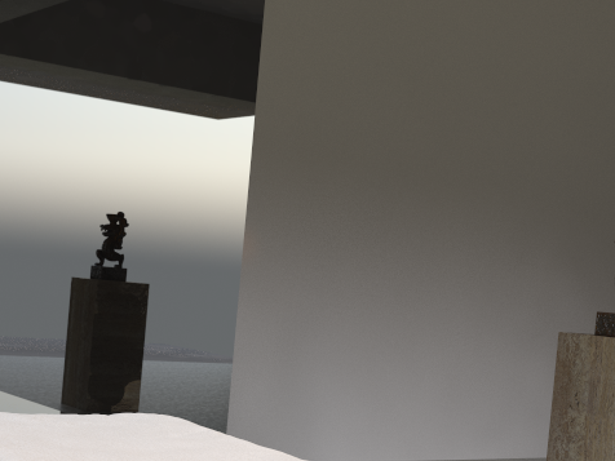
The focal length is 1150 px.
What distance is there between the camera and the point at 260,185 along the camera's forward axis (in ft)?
15.5

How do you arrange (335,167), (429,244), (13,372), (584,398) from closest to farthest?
(584,398)
(13,372)
(335,167)
(429,244)

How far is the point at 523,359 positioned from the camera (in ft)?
18.9

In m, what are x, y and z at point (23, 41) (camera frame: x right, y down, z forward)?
(-1.01, -0.68, 4.07)

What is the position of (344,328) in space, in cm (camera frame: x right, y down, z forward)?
(16, 43, 504)

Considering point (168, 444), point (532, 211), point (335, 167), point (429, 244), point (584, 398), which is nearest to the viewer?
point (168, 444)

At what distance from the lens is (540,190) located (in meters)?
5.82

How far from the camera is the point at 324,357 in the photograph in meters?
4.98

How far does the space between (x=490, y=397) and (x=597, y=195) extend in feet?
4.05

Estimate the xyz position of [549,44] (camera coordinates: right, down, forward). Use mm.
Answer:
(1171, -901, 5824)

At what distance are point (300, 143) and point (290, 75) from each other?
0.94ft

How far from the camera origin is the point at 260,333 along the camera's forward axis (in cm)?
475

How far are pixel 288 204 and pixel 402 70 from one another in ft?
2.84

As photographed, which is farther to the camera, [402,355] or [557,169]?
[557,169]

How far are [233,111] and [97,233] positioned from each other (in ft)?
2.58

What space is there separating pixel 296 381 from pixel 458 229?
1.15 metres

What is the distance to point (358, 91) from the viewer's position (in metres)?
5.06

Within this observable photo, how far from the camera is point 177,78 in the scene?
4476mm

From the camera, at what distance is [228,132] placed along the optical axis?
463 cm

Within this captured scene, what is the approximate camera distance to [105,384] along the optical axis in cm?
429

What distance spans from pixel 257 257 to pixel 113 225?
69 centimetres

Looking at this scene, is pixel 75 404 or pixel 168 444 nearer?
pixel 168 444

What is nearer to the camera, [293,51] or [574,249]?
[293,51]
